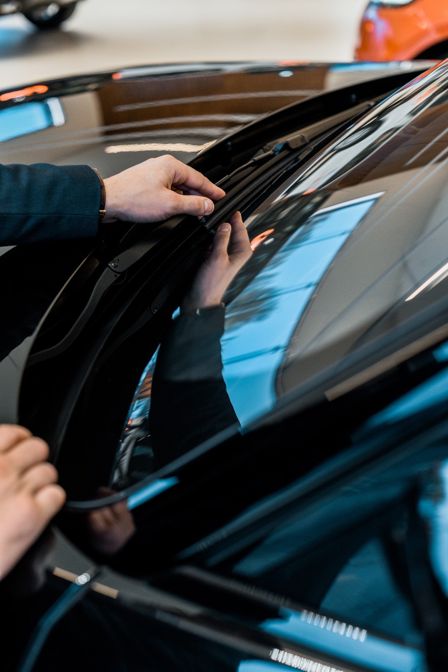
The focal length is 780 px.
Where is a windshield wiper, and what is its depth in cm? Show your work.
Location: (295, 143)
Edge pixels: (204, 219), (376, 101)
Apparent span = √((376 − 204)² + (219 − 101)²) = 209 px
True span ≈ 32.0 cm
Depth = focal length × true span / apparent span = 780 × 32.0 / 209 = 119.4 cm
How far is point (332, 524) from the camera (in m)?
0.77
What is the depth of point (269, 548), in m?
0.78
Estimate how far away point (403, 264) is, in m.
0.81
